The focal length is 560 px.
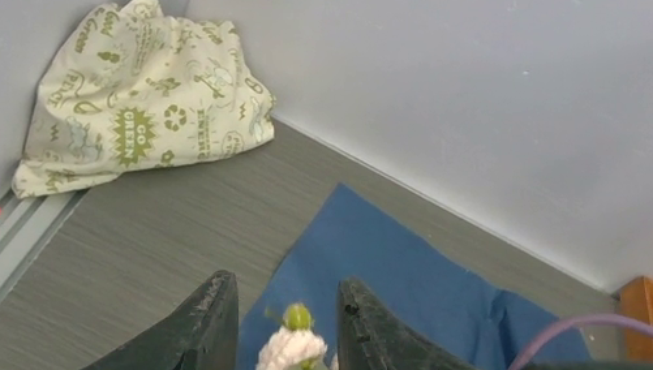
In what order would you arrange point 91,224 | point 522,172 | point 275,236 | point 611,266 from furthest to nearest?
point 611,266 > point 522,172 > point 275,236 > point 91,224

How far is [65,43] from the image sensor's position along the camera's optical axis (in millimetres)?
593

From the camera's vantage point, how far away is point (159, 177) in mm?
666

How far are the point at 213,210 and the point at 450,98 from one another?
1.166 ft

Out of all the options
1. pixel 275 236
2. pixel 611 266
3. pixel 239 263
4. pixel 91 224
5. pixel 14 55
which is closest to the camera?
pixel 14 55

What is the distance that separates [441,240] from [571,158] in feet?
0.691

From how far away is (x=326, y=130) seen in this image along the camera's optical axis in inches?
33.52

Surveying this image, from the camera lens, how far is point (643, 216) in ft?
2.758

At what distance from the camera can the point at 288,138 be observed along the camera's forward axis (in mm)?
818

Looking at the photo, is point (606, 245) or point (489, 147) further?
point (606, 245)

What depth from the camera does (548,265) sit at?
900 mm

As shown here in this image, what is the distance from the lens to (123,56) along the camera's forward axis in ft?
1.997

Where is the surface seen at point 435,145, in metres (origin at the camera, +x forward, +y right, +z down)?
(0.833, 0.157, -0.056)

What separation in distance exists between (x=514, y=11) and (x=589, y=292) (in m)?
0.469

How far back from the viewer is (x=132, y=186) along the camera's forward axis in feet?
2.102

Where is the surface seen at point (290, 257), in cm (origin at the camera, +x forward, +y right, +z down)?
(67.1, -4.5, 8.7)

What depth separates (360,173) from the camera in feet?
2.749

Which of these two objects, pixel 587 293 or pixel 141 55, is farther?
pixel 587 293

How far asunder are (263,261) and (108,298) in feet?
0.606

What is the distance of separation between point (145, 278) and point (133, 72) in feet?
0.792

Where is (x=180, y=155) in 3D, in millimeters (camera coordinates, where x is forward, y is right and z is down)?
(661, -173, -34)

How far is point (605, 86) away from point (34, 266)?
2.281ft
